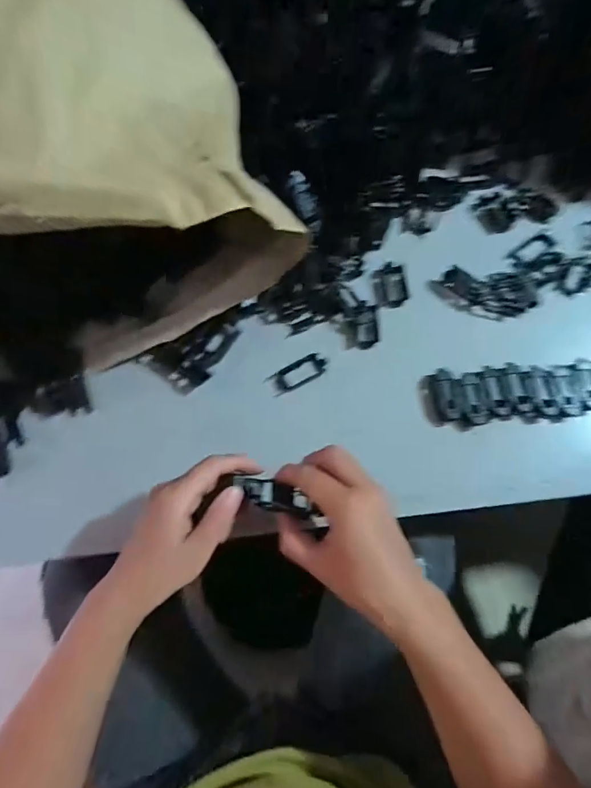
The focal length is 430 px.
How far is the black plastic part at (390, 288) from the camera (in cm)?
44.2
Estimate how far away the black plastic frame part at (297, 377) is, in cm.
42.2
